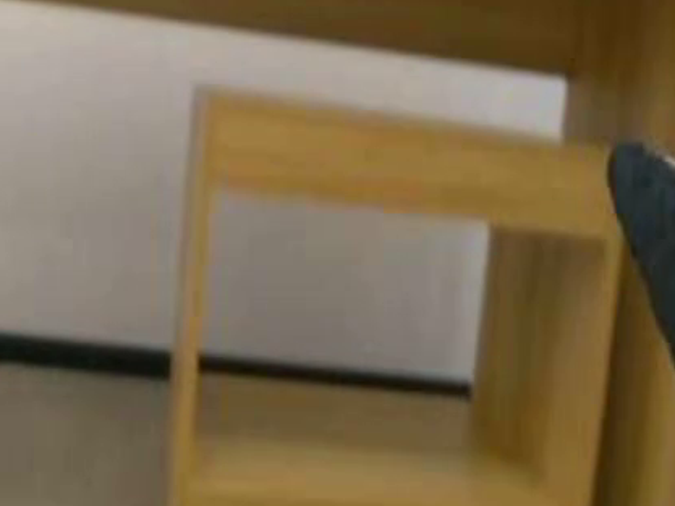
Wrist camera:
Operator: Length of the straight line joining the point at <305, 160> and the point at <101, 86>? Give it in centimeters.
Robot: 67.2 centimeters
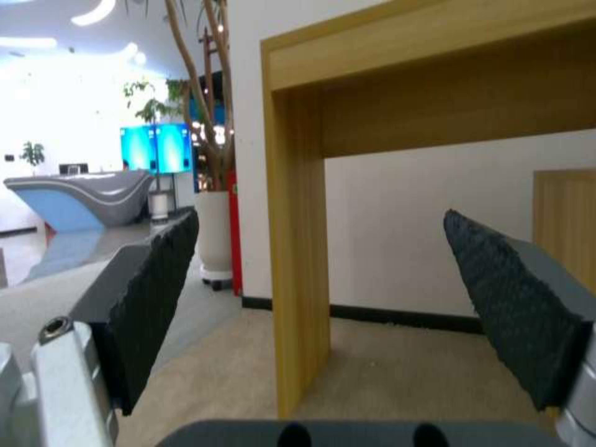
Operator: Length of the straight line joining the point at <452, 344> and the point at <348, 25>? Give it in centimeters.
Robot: 89.8 centimeters
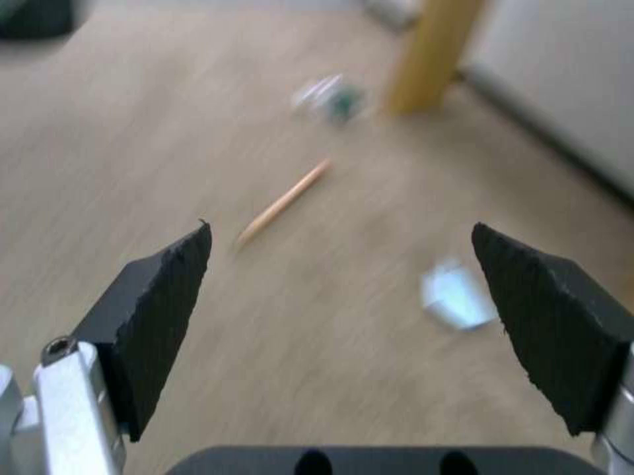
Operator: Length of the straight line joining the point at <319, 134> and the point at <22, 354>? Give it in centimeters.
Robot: 55.3 centimeters
